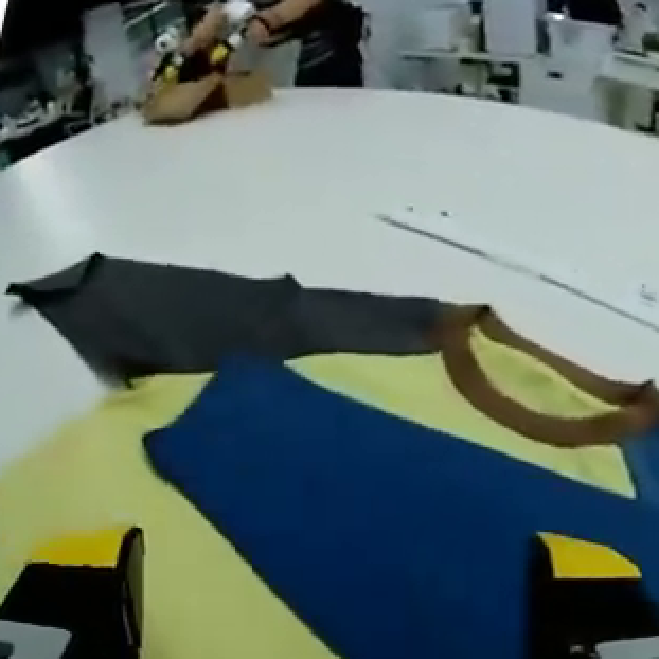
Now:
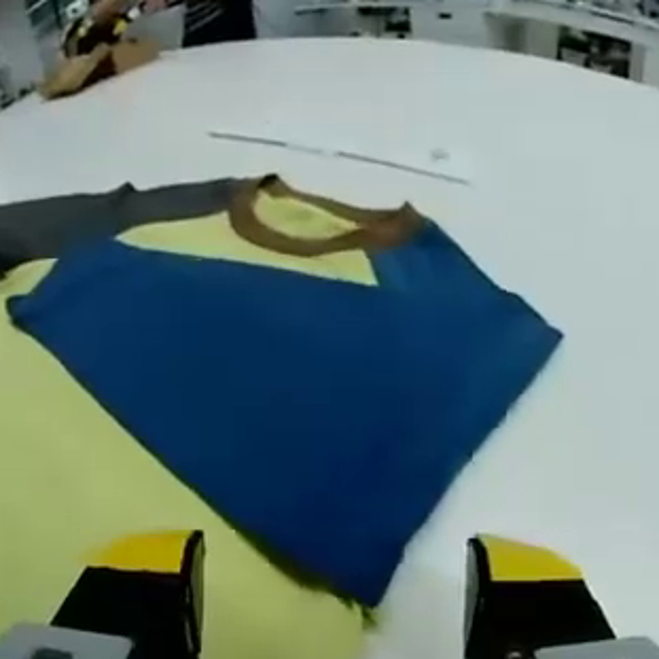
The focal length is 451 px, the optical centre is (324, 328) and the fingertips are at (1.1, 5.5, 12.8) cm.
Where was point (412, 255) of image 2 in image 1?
[658, 453]
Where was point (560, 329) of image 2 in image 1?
out of view
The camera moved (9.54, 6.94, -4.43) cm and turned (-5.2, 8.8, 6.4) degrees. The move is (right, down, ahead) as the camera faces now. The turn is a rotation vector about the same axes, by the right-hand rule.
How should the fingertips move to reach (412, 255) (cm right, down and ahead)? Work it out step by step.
Same point in image 1: (658, 453)
Lens distortion: too large to triangulate
Depth by eye ≈ 24.6 cm
Right of the camera ≈ 4.9 cm
Down from the camera ≈ -4.1 cm
Offset = (right, down, depth) - fingertips = (4.9, -4.1, 24.6) - (1.1, 5.5, 12.8) = (3.8, -9.6, 11.8) cm
Between the fingers? no
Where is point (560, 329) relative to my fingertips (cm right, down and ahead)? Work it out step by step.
Same point in image 1: out of view, so can't triangulate
Depth by eye ≈ 20.1 cm
Right of the camera ≈ 11.6 cm
Down from the camera ≈ 0.0 cm
Offset = (right, down, depth) - fingertips = (11.6, 0.0, 20.1) - (1.1, 5.5, 12.8) = (10.5, -5.5, 7.3) cm
Between the fingers? no
